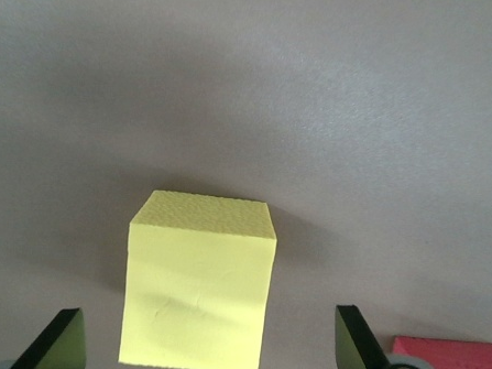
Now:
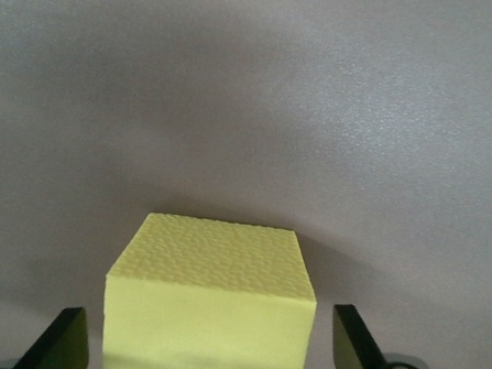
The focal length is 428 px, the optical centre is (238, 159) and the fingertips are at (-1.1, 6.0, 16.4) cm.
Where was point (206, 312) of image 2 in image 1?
[199, 248]
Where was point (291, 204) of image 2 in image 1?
[263, 182]
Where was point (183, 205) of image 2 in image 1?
[180, 184]
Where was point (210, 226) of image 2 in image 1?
[201, 198]
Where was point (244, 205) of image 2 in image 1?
[228, 183]
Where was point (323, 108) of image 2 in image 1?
[286, 107]
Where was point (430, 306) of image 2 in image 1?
[373, 260]
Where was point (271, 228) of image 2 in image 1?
[248, 200]
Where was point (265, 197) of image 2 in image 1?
[244, 177]
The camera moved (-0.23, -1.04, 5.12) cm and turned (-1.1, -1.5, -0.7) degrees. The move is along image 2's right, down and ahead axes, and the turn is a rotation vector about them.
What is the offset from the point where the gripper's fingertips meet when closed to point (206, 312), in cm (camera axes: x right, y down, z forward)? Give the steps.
Same point in image 1: (199, 248)
Lens distortion: small
Without the rotation = (199, 248) rotated by (1.1, 1.5, 0.7) degrees = (209, 239)
Shift in y = 239 - 312 = -73 px
Pixels from centre = 239 - 159 = 80 px
Depth = (focal length * move down - pixels from centre * move ahead) / shift = (428 * (-1.04) - 80 * 5.12) / (-73) = (-445.12 - 409.6) / (-73) = -854.72 / (-73) = 11.7 cm
Right of the camera = (x - centre x) * depth / focal length = (206 - 238) * 11.7 / 428 = -0.9 cm
Down from the camera = (y - centre y) * depth / focal length = (312 - 159) * 11.7 / 428 = 4.2 cm
Offset = (right, down, depth) - fingertips = (-0.9, 4.2, 11.7) - (-1.1, 6.0, 16.4) = (0.2, -1.8, -4.7) cm
Is that point where the fingertips would close? no
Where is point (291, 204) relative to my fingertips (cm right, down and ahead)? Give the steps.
Same point in image 1: (263, 182)
Lens distortion: small
Without the rotation = (263, 182) rotated by (1.1, 1.5, 0.7) degrees = (274, 174)
Shift in y = 174 - 204 = -30 px
Pixels from centre = 174 - 159 = 15 px
Depth = (focal length * move down - pixels from centre * move ahead) / shift = (428 * (-1.04) - 15 * 5.12) / (-30) = (-445.12 - 76.8) / (-30) = -521.92 / (-30) = 17.4 cm
Right of the camera = (x - centre x) * depth / focal length = (291 - 238) * 17.4 / 428 = 2.2 cm
Down from the camera = (y - centre y) * depth / focal length = (204 - 159) * 17.4 / 428 = 1.8 cm
Offset = (right, down, depth) - fingertips = (2.2, 1.8, 17.4) - (-1.1, 6.0, 16.4) = (3.3, -4.2, 1.0) cm
Is that point where the fingertips would close? no
